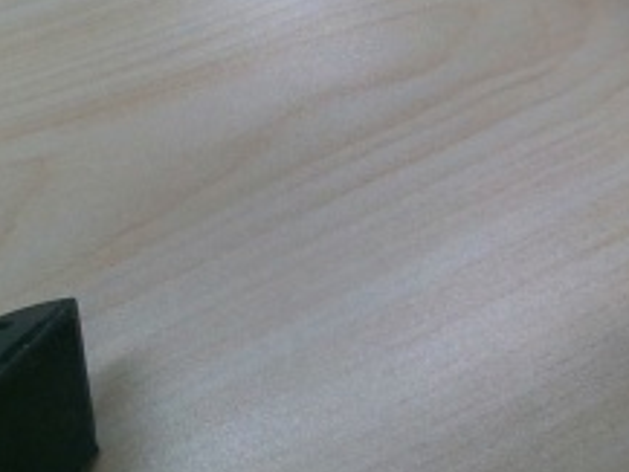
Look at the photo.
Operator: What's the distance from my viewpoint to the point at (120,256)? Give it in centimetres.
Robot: 11.7 centimetres from the camera.
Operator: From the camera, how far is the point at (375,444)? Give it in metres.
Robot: Estimated at 0.099 metres.
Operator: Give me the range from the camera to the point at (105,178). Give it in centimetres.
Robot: I'd say 12.6 centimetres.
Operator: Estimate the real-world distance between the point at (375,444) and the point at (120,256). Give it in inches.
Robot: Close to 2.3 inches.
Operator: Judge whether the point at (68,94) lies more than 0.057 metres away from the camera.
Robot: Yes
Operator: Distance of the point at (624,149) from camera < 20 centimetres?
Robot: Yes
